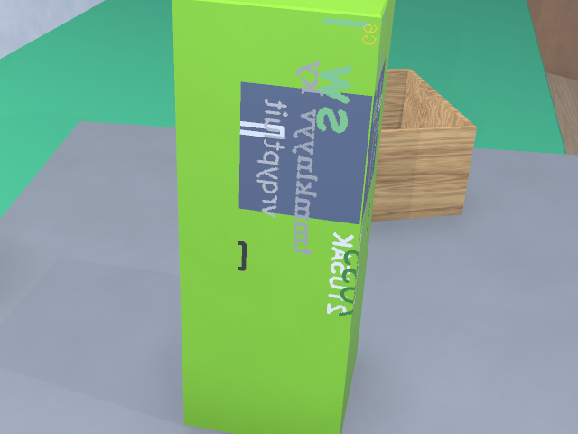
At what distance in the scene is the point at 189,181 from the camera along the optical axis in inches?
11.90

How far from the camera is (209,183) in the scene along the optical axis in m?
0.301

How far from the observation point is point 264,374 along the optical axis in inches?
13.41

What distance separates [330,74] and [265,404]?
15.6 cm

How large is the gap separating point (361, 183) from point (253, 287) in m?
0.066

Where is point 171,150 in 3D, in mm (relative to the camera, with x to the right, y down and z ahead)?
(-96, -54, 634)

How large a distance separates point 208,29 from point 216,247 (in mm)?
88

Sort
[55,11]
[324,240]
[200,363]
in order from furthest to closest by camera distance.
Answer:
[55,11] → [200,363] → [324,240]

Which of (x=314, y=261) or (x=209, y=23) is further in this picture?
(x=314, y=261)

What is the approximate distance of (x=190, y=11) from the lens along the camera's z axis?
27.0 cm

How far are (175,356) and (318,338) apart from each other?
111 millimetres

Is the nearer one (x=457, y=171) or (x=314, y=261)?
(x=314, y=261)

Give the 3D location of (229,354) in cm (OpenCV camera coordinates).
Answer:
(-2.6, 6.0, 33.9)

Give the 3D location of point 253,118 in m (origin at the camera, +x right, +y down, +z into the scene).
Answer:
(-0.013, -0.036, 0.285)

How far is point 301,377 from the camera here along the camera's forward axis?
337mm

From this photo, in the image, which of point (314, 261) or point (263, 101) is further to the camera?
point (314, 261)

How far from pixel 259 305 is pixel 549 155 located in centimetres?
41.8

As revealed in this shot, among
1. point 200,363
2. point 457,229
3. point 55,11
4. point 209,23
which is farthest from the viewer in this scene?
point 55,11

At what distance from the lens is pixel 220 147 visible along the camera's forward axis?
0.960 ft

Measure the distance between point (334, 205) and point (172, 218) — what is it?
0.261 metres

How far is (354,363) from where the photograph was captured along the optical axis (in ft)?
1.321

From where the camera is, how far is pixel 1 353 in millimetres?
405

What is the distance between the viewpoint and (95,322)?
16.96 inches
